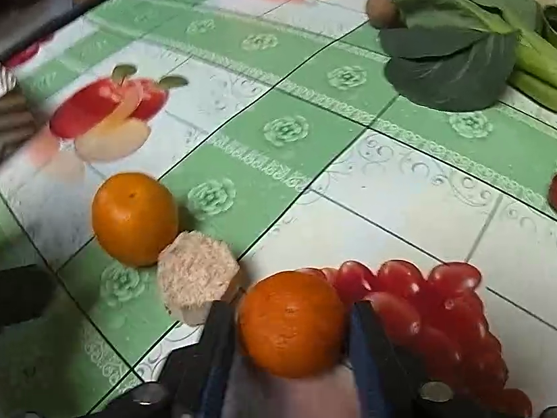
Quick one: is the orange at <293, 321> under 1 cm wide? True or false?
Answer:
false
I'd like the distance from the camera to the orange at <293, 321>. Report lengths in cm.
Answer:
10.8 cm
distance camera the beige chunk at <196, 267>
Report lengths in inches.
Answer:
5.0 in
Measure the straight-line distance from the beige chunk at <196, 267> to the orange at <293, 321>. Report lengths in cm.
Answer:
3.7 cm
